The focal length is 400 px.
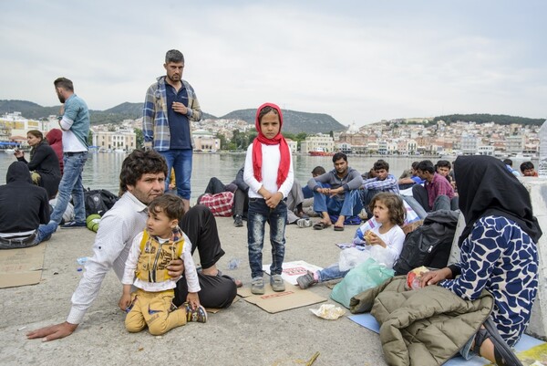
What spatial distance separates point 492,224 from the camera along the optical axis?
7.64ft

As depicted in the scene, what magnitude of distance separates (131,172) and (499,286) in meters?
2.49

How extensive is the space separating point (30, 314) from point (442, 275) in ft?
9.83

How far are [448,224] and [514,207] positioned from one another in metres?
1.11

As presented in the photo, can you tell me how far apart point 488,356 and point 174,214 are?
208cm

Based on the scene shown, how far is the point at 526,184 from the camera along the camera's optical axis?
3.01 m

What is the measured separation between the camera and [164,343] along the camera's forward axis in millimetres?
2473

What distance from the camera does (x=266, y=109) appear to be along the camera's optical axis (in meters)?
3.52

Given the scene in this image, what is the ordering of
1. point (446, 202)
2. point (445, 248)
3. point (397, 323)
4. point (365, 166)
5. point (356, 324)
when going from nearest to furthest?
point (397, 323)
point (356, 324)
point (445, 248)
point (446, 202)
point (365, 166)

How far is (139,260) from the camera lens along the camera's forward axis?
8.65 feet

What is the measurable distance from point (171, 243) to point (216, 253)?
62 cm

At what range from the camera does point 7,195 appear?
4.79m

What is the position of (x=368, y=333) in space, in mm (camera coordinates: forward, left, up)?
(2746, -658, -1040)

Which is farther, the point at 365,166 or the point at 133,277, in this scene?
the point at 365,166

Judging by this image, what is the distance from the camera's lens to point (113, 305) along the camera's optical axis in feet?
10.3

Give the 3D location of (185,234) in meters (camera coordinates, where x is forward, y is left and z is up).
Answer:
(3.06, 0.68, -0.39)

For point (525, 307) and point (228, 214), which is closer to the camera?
point (525, 307)

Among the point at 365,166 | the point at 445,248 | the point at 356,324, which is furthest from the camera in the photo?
the point at 365,166

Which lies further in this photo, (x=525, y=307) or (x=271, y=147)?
(x=271, y=147)

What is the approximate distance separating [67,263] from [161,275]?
2.21 m

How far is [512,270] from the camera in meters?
2.39

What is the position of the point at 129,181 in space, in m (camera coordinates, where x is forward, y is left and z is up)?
(2.78, 1.00, 0.01)

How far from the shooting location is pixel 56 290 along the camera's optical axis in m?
3.45
